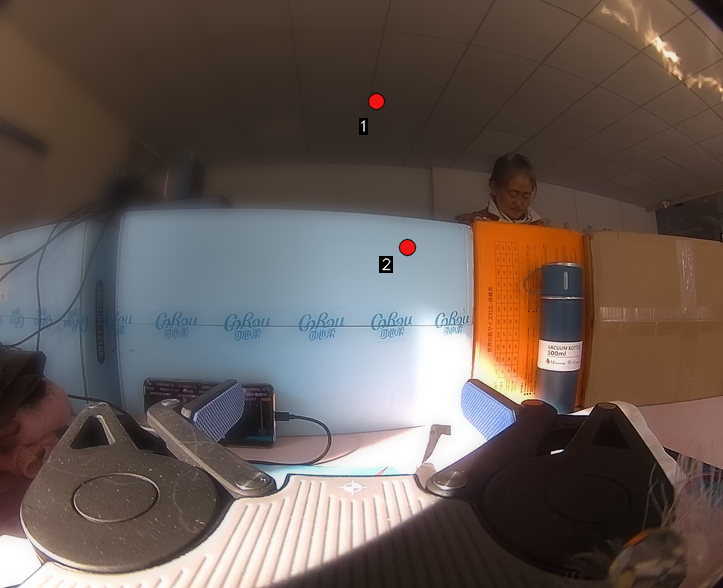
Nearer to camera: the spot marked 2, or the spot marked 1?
the spot marked 2
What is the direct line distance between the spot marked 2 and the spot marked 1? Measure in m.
2.69 m
